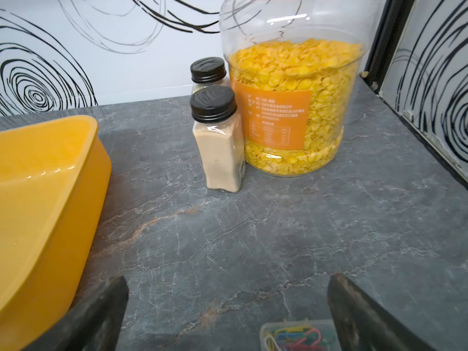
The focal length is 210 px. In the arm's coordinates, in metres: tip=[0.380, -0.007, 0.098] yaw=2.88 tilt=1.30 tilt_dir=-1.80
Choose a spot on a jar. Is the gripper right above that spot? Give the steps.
Jar: at (285, 62)
Spot straight below the gripper: (239, 332)
Error right in the picture ≈ 0.050 m
Error up in the picture ≈ 0.148 m
Picture right, in the arm's axes = (cos(yaw), sin(yaw)) = (cos(2.88), sin(2.88)) = (-0.966, 0.259)
Picture up, in the arm's axes = (-sin(yaw), cos(yaw)) = (-0.259, -0.966)
Move = error right × picture right + error up × picture up = 0.050 × (-0.966, 0.259) + 0.148 × (-0.259, -0.966) = (-0.087, -0.130) m
New position = tip + move = (0.380, -0.007) + (-0.087, -0.130) = (0.293, -0.137) m
Length of the move = √((-0.087)² + (-0.130)²) = 0.156 m
Lined up (within 0.02 m)? 0.156 ≥ 0.02, so no
